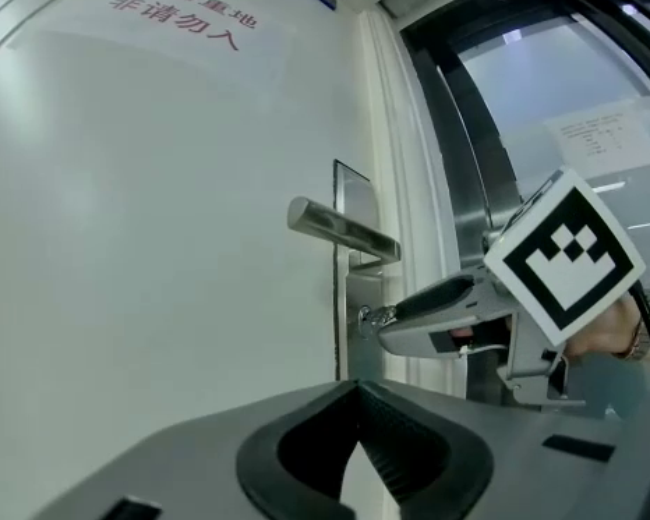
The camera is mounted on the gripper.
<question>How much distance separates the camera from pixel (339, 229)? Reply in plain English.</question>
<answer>The z-distance from the camera to pixel (339, 229) is 14.7 cm.</answer>
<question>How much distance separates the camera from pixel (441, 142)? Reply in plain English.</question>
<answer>The z-distance from the camera to pixel (441, 142) is 57.0 cm.</answer>
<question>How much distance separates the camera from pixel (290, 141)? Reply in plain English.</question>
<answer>The z-distance from the camera to pixel (290, 141) is 21.6 cm.</answer>
